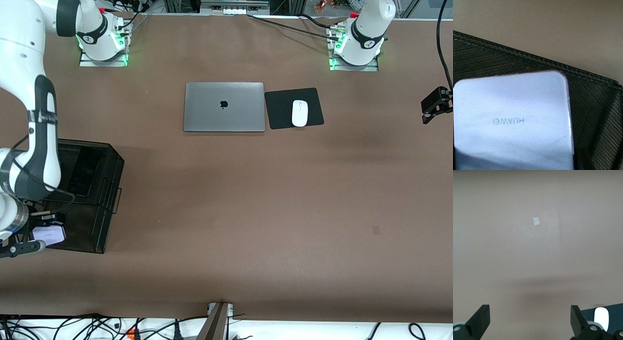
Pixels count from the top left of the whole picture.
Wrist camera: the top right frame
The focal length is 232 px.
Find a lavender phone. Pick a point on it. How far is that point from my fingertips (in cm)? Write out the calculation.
Where the fingertips would meet: pixel (516, 155), depth ~ 16.4 cm
Lavender phone: pixel (511, 136), depth ~ 13.8 cm
Forward = object depth - fingertip depth = 13.8 - 16.4 = -2.6 cm
Right of the fingertips ~ -0.1 cm
Down from the fingertips ~ -2.1 cm
Straight-line distance = sqrt(forward**2 + right**2 + down**2) = sqrt((-2.6)**2 + (-0.1)**2 + (-2.1)**2) = 3.3 cm
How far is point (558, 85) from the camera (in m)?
0.14
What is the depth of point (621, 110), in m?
0.27
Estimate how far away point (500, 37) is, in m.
0.28
